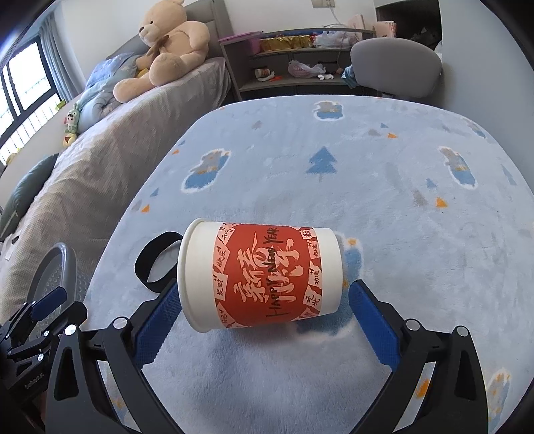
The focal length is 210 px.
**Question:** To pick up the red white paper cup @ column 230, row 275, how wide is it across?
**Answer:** 5.4 cm.

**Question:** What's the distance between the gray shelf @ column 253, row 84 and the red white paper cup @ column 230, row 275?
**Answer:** 121.9 cm.

